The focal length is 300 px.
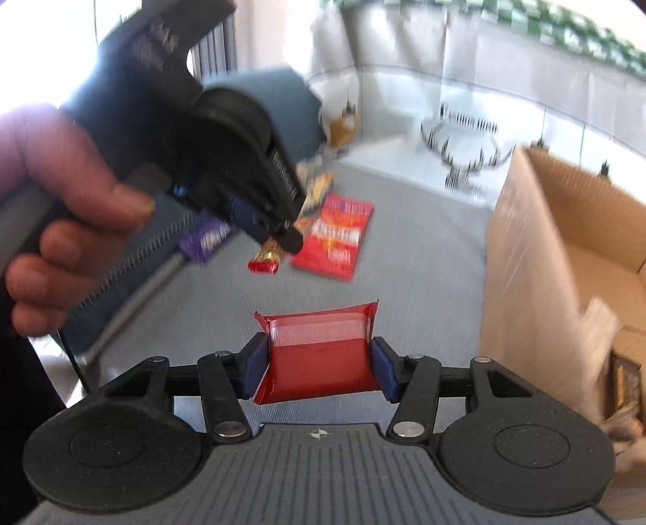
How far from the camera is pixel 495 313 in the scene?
21.2cm

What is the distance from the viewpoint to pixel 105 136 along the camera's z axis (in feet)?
0.297

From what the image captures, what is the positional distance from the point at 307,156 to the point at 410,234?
27.9cm

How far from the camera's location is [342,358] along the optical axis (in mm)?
127

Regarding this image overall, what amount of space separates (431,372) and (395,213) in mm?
323

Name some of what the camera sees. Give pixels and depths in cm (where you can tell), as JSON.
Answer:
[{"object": "red snack packet", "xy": [319, 355], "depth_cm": 12.9}, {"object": "box", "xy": [565, 259]}]

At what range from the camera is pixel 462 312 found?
10.32 inches

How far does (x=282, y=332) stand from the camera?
135 millimetres

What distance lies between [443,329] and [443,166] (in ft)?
1.258

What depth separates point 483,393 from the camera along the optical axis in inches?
2.63

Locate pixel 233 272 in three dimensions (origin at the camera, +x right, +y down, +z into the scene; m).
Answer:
(-0.087, 0.002, 0.295)

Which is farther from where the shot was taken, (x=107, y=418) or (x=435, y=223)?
(x=435, y=223)

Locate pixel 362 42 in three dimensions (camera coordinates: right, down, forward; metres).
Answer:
(0.086, -0.464, 0.480)

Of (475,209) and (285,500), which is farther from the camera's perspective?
(475,209)

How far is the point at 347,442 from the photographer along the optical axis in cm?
5.4

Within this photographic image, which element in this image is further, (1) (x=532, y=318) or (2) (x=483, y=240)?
(2) (x=483, y=240)

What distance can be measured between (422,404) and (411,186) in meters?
0.423

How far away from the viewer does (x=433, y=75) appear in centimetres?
47.2
